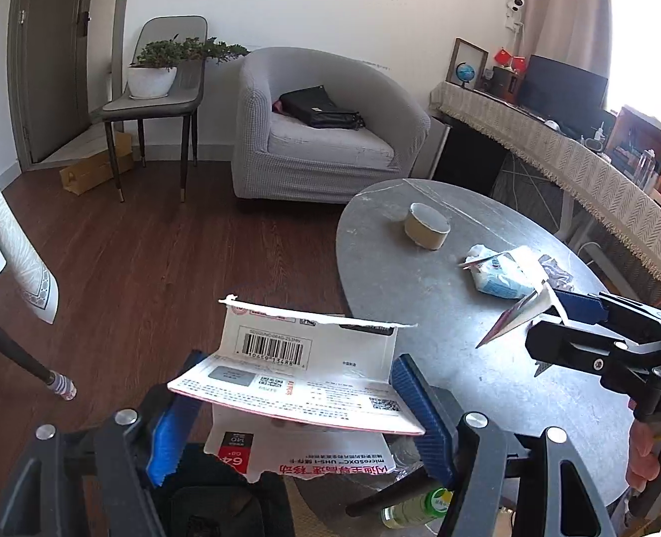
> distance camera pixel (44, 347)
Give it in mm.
About 542 millimeters.
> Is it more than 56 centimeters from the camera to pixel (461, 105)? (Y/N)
Y.
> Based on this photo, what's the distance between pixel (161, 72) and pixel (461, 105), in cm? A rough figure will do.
About 141 centimeters.
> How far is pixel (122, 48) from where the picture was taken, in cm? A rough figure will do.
About 98 centimeters.
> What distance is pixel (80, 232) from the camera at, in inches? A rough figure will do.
About 36 inches.
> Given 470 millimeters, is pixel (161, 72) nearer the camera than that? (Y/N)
N.
